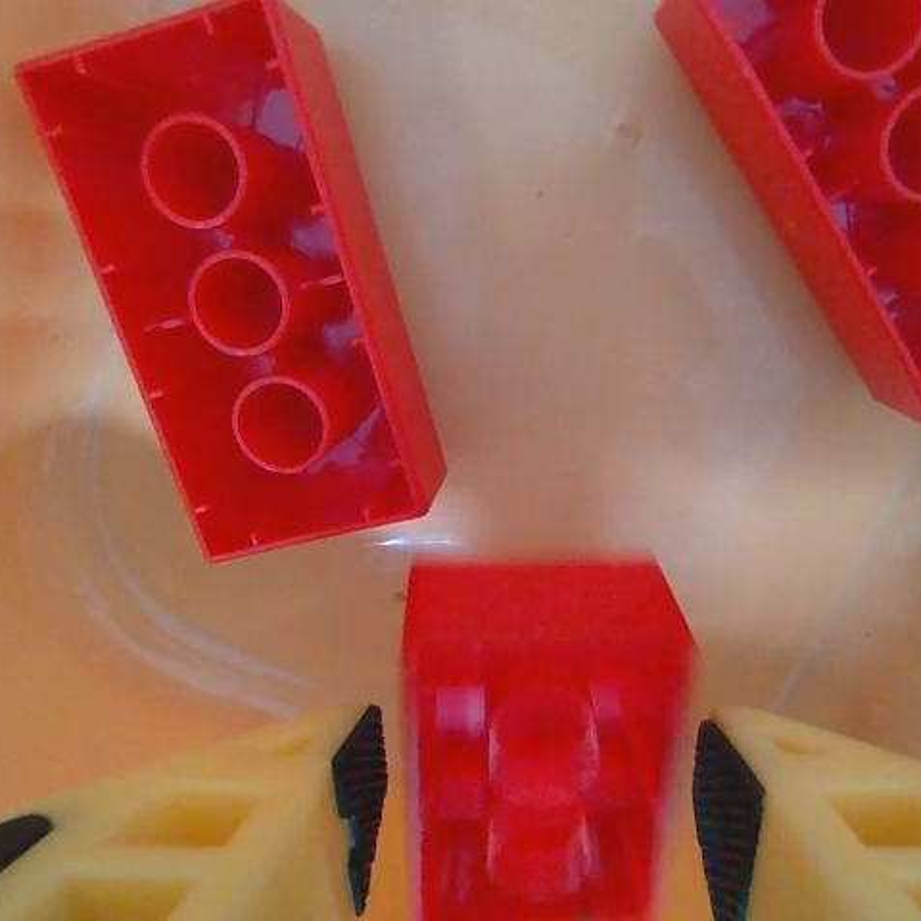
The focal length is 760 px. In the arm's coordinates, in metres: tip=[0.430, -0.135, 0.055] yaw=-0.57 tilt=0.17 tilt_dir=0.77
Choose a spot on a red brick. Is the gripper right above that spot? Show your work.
Red brick: pixel (543, 728)
Spot straight below the gripper: (539, 741)
Gap right in the image ≈ 0.001 m
Gap up in the image ≈ 0.006 m
Image right, in the arm's axes = (cos(yaw), sin(yaw)) = (cos(-0.57), sin(-0.57)) = (0.842, -0.540)
Image up, in the arm's axes = (-sin(yaw), cos(yaw)) = (0.540, 0.842)
Move = gap right × image right + gap up × image up = 0.001 × (0.842, -0.540) + 0.006 × (0.540, 0.842) = (0.004, 0.005) m
New position = tip + move = (0.430, -0.135) + (0.004, 0.005) = (0.434, -0.130) m
Distance to move = √(0.004² + 0.005²) = 0.006 m
Lined up (within 0.02 m)? 0.006 < 0.02, so yes
